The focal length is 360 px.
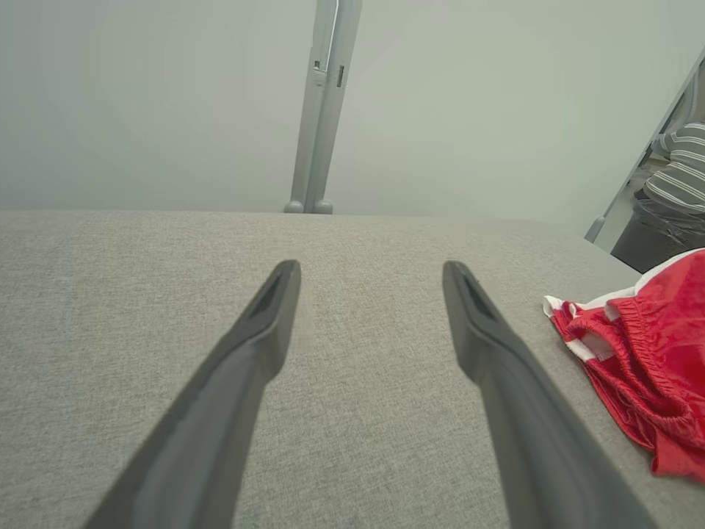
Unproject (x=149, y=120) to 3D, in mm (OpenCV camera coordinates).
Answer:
(-318, -227, 554)

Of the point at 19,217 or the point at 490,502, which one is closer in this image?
the point at 490,502

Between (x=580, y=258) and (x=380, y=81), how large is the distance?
0.456m

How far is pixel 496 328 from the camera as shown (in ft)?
0.258

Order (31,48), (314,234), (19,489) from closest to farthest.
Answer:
(19,489) < (314,234) < (31,48)

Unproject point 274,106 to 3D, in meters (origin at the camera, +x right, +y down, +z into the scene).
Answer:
(-0.134, -0.272, 0.609)

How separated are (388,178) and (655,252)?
3.037 ft

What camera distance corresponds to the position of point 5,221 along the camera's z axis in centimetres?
30.0

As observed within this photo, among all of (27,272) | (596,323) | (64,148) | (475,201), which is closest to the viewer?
(27,272)

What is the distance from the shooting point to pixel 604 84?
0.840 meters

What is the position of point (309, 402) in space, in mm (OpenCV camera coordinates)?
(-25, 79, 209)

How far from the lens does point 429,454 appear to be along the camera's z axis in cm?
20.0

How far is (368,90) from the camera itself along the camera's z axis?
65.6 centimetres

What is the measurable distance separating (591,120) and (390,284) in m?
0.906

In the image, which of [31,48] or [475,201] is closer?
[31,48]

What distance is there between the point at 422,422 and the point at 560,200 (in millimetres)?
1042

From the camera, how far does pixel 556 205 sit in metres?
1.041

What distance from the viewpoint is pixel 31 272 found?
0.244 metres

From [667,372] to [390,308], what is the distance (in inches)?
8.37

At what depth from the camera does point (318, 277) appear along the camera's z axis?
309mm

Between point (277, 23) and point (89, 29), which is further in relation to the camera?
point (277, 23)

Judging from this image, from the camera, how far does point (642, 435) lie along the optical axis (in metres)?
0.242

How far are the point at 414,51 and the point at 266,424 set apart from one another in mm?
674
